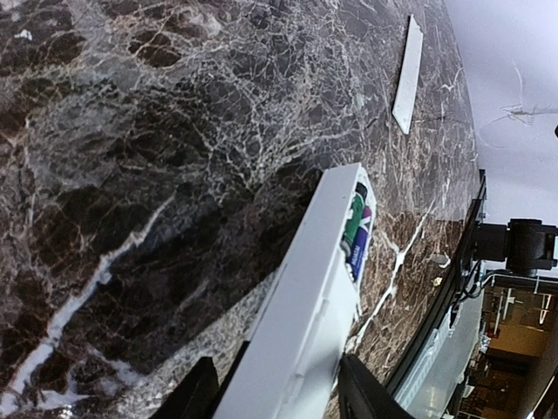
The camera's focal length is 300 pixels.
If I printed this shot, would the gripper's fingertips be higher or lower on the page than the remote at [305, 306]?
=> The gripper's fingertips are lower in the shot.
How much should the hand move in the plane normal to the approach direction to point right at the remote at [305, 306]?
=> To line the gripper up with the remote at [305, 306] in its own frame, it should move 8 millimeters right and 24 millimeters up.
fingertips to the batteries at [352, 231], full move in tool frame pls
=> It's 31 millimeters right, 30 millimeters up and 45 millimeters forward.
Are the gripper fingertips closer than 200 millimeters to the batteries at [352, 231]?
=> Yes.
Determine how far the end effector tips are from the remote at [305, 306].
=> 26 millimeters in a straight line.
